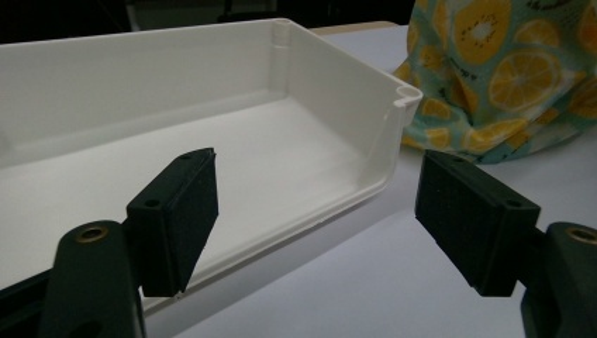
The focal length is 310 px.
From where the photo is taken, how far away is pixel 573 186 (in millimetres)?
286

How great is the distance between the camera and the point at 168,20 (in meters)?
1.541

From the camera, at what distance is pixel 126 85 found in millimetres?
272

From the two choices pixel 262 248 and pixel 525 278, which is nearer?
pixel 525 278

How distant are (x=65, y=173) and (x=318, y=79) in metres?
0.235

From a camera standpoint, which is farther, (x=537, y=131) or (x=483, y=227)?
(x=537, y=131)

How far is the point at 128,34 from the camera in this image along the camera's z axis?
10.03 inches

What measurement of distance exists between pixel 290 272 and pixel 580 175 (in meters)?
0.310

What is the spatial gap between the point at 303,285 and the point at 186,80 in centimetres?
22.7

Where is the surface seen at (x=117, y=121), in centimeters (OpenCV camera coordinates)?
(-16.9, -4.4, 28.4)

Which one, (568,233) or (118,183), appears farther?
(118,183)

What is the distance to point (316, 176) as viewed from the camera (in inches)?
10.35

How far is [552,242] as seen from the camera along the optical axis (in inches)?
2.60

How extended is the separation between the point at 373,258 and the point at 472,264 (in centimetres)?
13.1

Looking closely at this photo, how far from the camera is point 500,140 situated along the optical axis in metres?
0.249

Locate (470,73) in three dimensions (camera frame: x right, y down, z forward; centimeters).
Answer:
(13.9, -7.7, 24.5)

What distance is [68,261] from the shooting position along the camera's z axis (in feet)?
0.198
